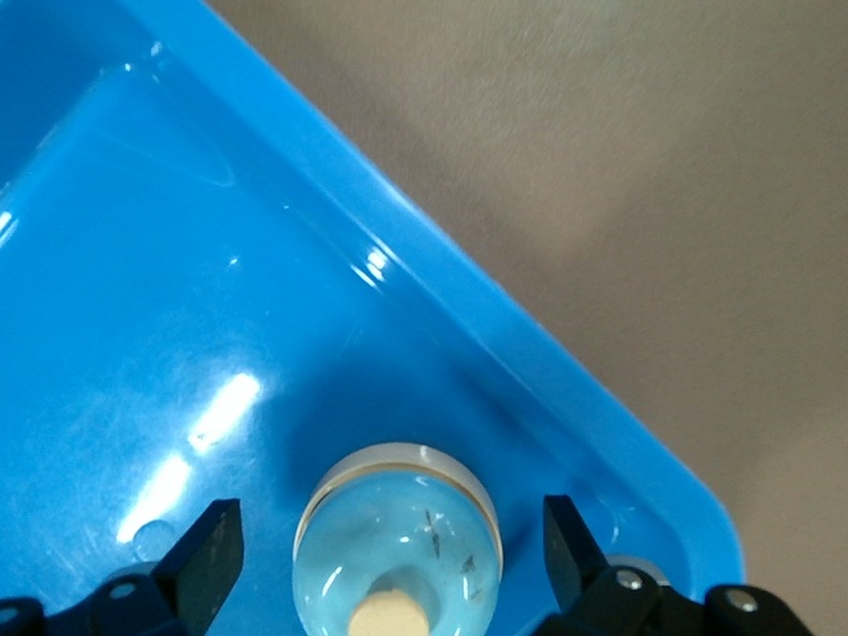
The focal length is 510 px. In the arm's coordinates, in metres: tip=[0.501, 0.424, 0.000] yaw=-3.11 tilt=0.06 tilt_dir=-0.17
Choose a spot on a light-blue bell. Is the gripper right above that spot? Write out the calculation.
Light-blue bell: pixel (399, 558)
Where the gripper would land: (392, 506)
Offset right in the image ≈ 0.005 m
Offset up in the image ≈ -0.001 m
Image right, in the arm's axes = (cos(yaw), sin(yaw)) = (cos(-3.11), sin(-3.11)) = (-1.000, -0.032)
Image up, in the arm's axes = (-sin(yaw), cos(yaw)) = (0.032, -1.000)
Move = offset right · image right + offset up · image up = 0.005 · (-1.000, -0.032) + (-0.001) · (0.032, -1.000) = (-0.005, 0.001) m
New position = tip + move = (0.501, 0.424) + (-0.005, 0.001) = (0.496, 0.425) m
Distance to move = √((-0.005)² + 0.001²) = 0.005 m
Lined up (within 0.02 m)? 0.005 < 0.02, so yes
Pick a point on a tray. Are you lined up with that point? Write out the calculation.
Tray: pixel (530, 359)
Where the gripper would land: (392, 506)
Offset right in the image ≈ 0.040 m
Offset up in the image ≈ 0.052 m
Image right, in the arm's axes = (cos(yaw), sin(yaw)) = (cos(-3.11), sin(-3.11)) = (-1.000, -0.032)
Image up, in the arm's axes = (-sin(yaw), cos(yaw)) = (0.032, -1.000)
Move = offset right · image right + offset up · image up = 0.040 · (-1.000, -0.032) + 0.052 · (0.032, -1.000) = (-0.038, -0.053) m
New position = tip + move = (0.501, 0.424) + (-0.038, -0.053) = (0.463, 0.371) m
Distance to move = √((-0.038)² + (-0.053)²) = 0.065 m
Lined up (within 0.02 m)? 0.065 ≥ 0.02, so no
